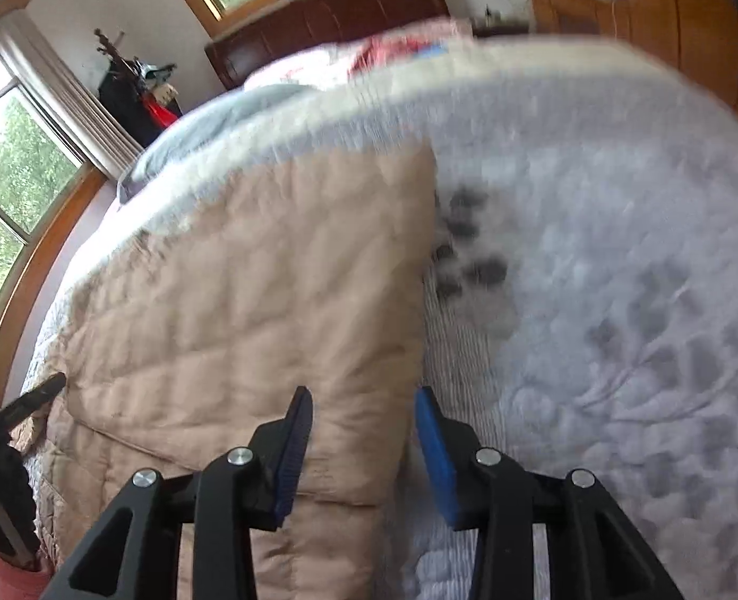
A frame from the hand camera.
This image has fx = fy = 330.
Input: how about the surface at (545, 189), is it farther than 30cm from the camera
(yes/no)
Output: no
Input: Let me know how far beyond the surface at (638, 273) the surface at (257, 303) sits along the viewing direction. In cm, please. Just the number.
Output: 5.8
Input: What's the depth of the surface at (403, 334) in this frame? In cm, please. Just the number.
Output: 14.1
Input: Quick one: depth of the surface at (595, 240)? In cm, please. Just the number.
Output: 15.3
